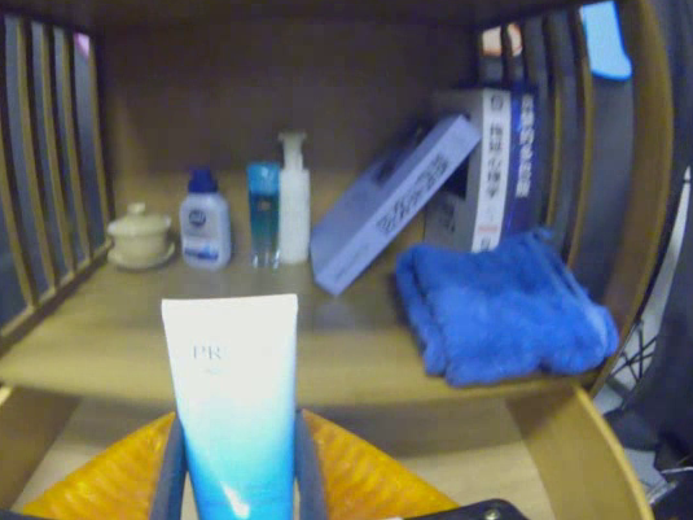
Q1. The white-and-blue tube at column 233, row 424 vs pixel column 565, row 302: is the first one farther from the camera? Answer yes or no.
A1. no

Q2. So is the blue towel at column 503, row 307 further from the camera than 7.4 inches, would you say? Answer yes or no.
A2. yes

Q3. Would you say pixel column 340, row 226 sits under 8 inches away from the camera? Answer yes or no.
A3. no

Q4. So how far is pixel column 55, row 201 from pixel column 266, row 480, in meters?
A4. around 0.427 meters

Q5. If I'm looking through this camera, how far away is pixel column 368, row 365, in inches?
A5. around 13.3 inches

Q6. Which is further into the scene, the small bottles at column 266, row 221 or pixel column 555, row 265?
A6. the small bottles at column 266, row 221

